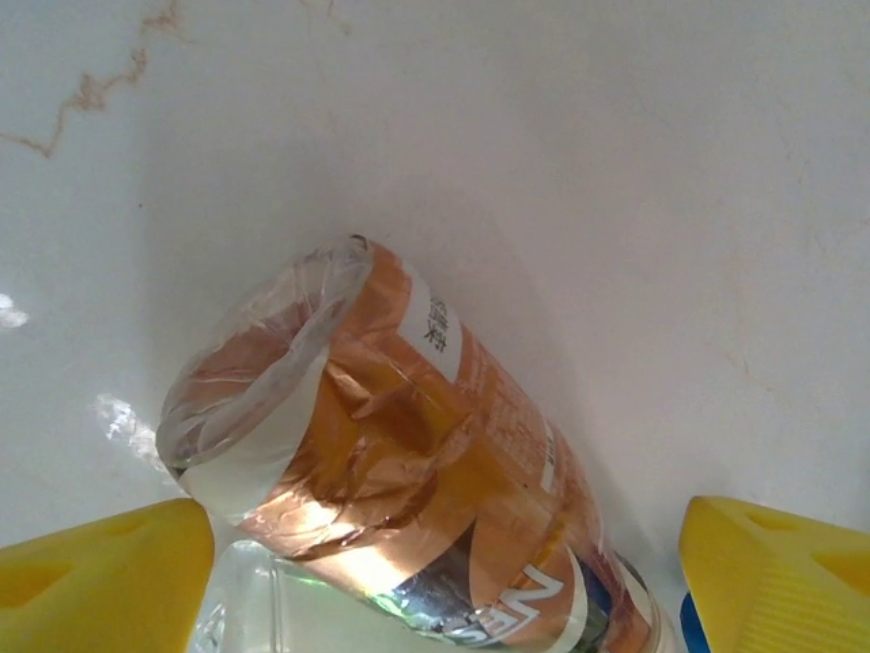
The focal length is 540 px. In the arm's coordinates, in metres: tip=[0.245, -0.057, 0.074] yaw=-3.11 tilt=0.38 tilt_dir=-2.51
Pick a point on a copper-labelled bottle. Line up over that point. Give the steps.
Copper-labelled bottle: pixel (407, 461)
Where the gripper would land: (444, 524)
Error right in the image ≈ -0.008 m
Error up in the image ≈ 0.015 m
Image right, in the arm's axes = (cos(yaw), sin(yaw)) = (cos(-3.11), sin(-3.11)) = (-1.000, -0.032)
Image up, in the arm's axes = (-sin(yaw), cos(yaw)) = (0.032, -1.000)
Move = error right * image right + error up * image up = -0.008 * (-1.000, -0.032) + 0.015 * (0.032, -1.000) = (0.008, -0.015) m
Goal = tip + move = (0.245, -0.057) + (0.008, -0.015) = (0.253, -0.072) m
Length of the move = sqrt(0.008^2 + (-0.015)^2) = 0.017 m
Lined up already (within 0.02 m)? 0.017 < 0.02, so yes
